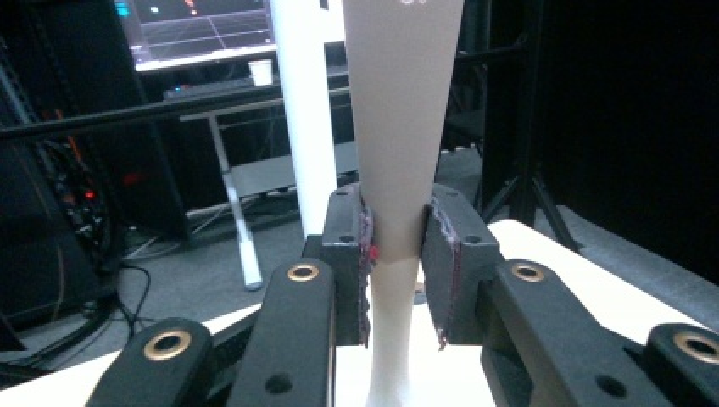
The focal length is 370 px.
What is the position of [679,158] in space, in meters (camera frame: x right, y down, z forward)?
(0.884, -0.126, 1.011)

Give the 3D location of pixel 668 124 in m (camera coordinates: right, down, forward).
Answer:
(0.858, -0.220, 1.012)

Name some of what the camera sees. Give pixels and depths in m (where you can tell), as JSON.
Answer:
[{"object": "thin pole", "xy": [306, 128]}, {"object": "lit monitor", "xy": [195, 26], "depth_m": 1.360}]

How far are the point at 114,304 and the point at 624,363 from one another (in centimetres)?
170.3

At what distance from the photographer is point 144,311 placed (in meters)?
1.394

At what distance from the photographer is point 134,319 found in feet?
4.399

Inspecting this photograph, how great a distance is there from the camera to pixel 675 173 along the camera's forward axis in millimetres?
1027

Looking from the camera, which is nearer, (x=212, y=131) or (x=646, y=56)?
(x=646, y=56)

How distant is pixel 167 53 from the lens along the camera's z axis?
135.4cm

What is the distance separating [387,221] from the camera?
92 mm

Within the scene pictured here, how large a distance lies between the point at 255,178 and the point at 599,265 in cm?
145.9

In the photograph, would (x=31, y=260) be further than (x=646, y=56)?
Yes

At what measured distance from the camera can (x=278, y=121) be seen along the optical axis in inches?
70.59

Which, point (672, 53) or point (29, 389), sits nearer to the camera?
point (29, 389)

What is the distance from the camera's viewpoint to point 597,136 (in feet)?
4.019

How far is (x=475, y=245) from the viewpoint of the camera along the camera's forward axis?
75mm

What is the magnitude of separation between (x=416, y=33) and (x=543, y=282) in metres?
0.051

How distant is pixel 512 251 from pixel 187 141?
1.722 meters
